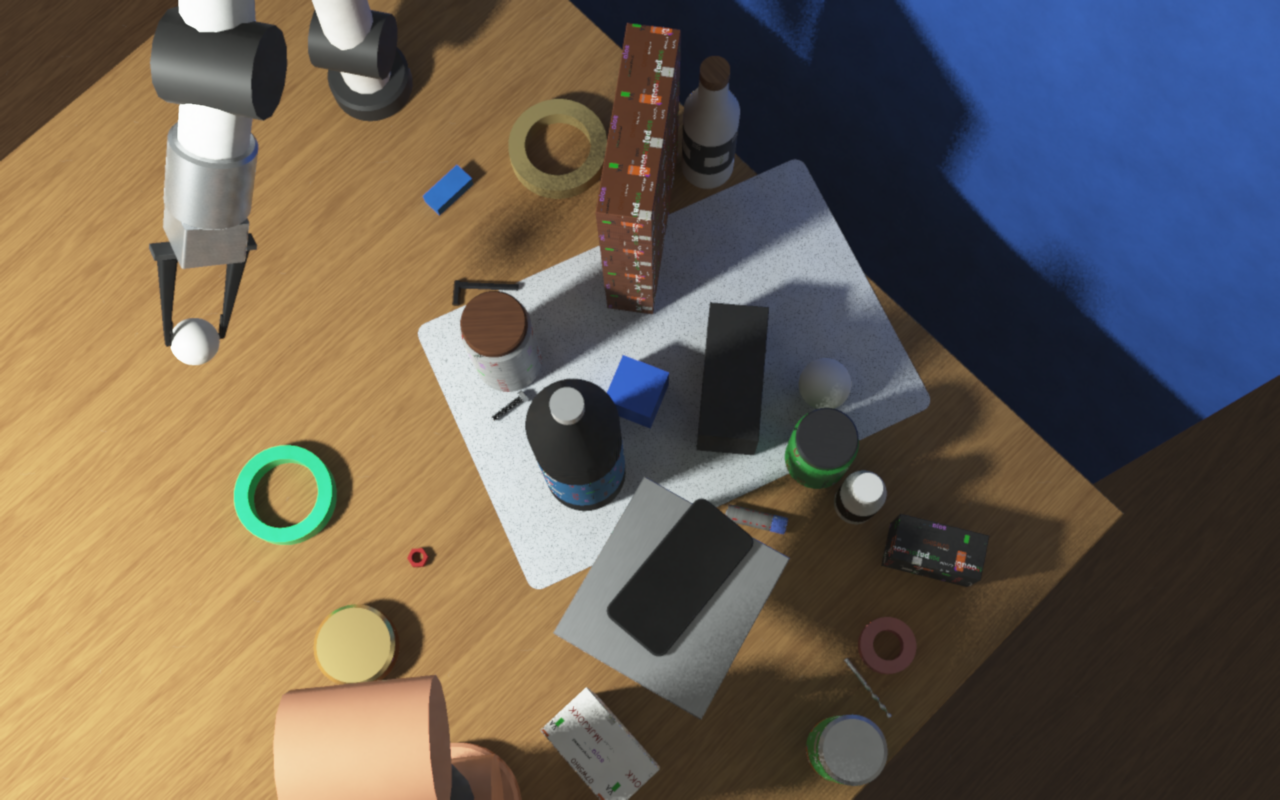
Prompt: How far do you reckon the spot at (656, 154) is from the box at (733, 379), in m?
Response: roughly 0.28 meters

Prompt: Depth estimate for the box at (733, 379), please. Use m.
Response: roughly 1.43 meters

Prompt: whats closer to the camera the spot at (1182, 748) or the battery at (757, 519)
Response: the battery at (757, 519)

